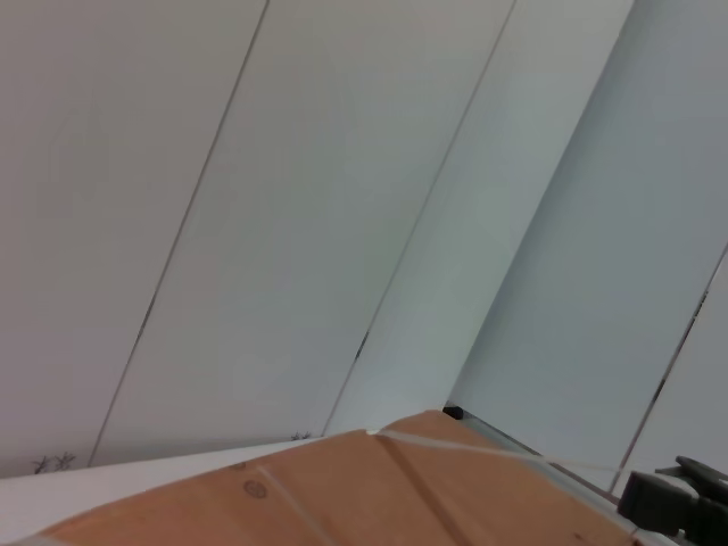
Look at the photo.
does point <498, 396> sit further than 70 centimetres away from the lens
yes
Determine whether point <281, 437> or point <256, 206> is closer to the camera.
point <256, 206>
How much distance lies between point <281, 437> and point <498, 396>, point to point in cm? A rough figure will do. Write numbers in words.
fifty-three centimetres
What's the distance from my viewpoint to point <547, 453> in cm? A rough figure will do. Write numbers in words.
one hundred thirty-one centimetres
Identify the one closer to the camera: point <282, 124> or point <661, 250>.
point <282, 124>
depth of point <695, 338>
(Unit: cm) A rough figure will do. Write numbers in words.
one hundred sixteen centimetres
